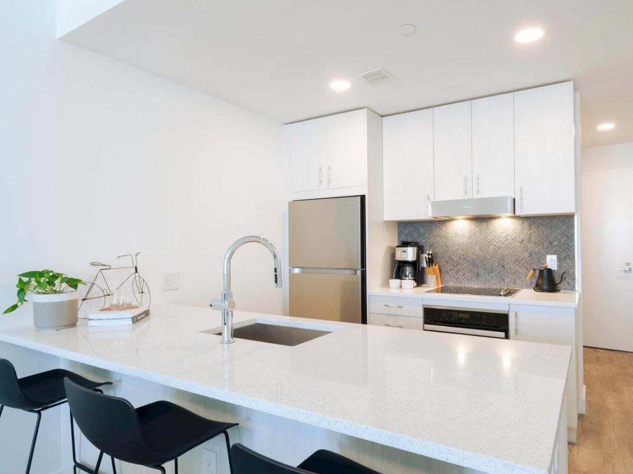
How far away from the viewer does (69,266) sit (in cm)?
225

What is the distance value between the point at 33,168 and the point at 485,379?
2.28 m

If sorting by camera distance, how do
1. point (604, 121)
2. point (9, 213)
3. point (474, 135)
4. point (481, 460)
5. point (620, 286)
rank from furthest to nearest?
1. point (620, 286)
2. point (604, 121)
3. point (474, 135)
4. point (9, 213)
5. point (481, 460)

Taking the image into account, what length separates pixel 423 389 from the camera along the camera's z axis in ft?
3.53

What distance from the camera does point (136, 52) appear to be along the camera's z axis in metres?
2.43

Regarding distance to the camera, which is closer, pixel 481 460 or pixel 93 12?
pixel 481 460

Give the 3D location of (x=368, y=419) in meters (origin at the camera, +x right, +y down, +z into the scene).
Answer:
(0.12, 0.41, 0.91)

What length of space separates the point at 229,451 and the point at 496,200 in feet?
8.28

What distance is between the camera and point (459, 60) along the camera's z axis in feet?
8.14

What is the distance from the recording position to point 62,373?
1938mm

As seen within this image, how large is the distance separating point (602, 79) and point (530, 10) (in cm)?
121

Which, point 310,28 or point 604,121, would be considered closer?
point 310,28

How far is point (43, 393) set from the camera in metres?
1.72

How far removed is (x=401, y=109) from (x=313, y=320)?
213 cm

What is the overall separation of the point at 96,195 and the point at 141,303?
0.70 meters

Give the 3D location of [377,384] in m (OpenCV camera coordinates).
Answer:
(0.17, 0.41, 1.13)

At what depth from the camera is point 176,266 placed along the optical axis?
2.82m

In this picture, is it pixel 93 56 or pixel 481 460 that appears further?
pixel 93 56

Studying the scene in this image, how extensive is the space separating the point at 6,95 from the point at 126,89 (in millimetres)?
652

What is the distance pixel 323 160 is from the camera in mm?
3569

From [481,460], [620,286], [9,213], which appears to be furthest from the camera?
[620,286]

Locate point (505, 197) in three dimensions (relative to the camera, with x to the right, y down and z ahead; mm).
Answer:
(1379, -286, 2980)

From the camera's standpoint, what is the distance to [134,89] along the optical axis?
8.60 ft
